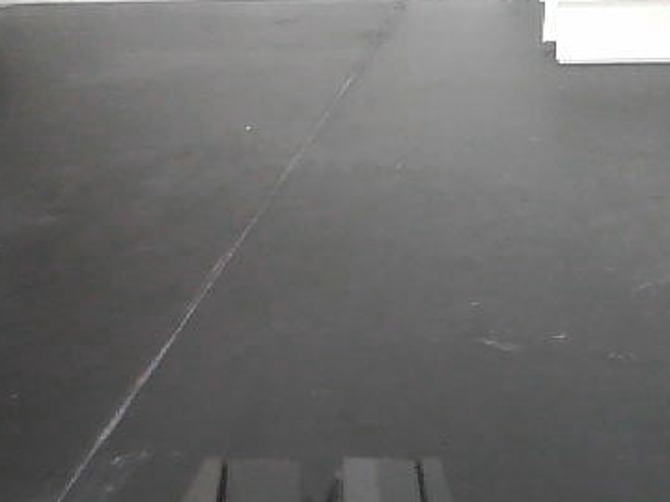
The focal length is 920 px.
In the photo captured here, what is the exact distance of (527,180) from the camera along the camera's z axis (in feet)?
1.761

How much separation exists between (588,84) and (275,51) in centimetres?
28.7

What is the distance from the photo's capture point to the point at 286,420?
365 millimetres

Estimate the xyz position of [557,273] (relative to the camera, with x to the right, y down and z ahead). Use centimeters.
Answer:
(10.6, 1.1, 44.2)

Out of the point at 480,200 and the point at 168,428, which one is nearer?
the point at 168,428

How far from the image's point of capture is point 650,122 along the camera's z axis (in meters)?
0.592

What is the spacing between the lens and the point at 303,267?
47.4 centimetres

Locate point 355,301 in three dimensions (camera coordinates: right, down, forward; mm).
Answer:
(10, 24, 441)

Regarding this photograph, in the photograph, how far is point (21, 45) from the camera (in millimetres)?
924

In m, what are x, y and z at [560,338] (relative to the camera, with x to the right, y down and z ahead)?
(0.096, 0.038, 0.394)

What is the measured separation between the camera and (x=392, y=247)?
48.2cm

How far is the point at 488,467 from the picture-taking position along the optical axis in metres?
0.328

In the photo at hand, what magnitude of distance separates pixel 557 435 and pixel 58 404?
207mm

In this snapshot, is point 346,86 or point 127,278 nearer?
point 127,278

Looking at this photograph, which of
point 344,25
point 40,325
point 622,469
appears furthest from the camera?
point 344,25

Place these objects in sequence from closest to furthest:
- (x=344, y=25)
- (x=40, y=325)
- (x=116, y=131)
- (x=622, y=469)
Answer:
(x=622, y=469) → (x=40, y=325) → (x=116, y=131) → (x=344, y=25)

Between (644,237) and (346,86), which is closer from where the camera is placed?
(644,237)

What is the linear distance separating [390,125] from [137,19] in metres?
0.445

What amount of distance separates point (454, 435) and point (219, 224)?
0.232 metres

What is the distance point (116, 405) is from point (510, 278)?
0.192 meters

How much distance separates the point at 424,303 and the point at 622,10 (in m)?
0.347

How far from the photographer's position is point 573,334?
1.298 ft

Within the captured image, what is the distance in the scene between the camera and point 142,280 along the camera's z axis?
18.89 inches
